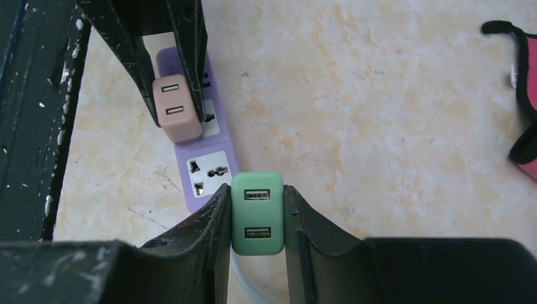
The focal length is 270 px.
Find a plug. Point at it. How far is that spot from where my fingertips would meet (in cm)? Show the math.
Where the fingertips would meet: pixel (261, 191), depth ≈ 14.9 cm
Plug: pixel (258, 240), depth ≈ 12.9 cm
Forward = object depth − fingertip depth = 12.9 − 14.9 = -2.0 cm
Right of the fingertips ≈ -0.1 cm
Down from the fingertips ≈ 2.0 cm
Distance = √(forward² + right² + down²) = √((-2.0)² + (-0.1)² + 2.0²) = 2.8 cm
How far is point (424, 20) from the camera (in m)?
0.319
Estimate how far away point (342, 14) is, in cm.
31.3
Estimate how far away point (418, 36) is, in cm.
31.3
